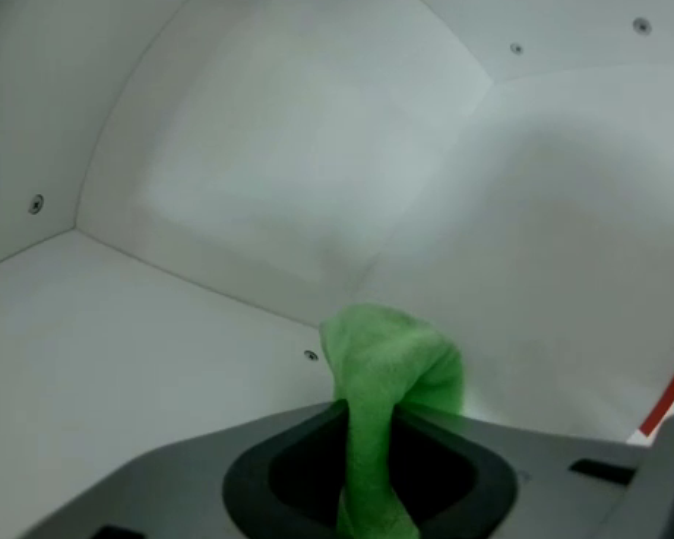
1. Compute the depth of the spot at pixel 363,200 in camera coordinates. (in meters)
Depth: 0.224 m.
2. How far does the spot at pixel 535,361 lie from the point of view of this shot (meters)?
I'd say 0.089 m.
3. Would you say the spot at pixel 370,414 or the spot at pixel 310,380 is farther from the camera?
I'd go with the spot at pixel 310,380.
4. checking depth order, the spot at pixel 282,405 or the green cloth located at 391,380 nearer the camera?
That would be the green cloth located at 391,380.
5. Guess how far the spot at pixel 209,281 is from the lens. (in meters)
0.212 m, roughly.
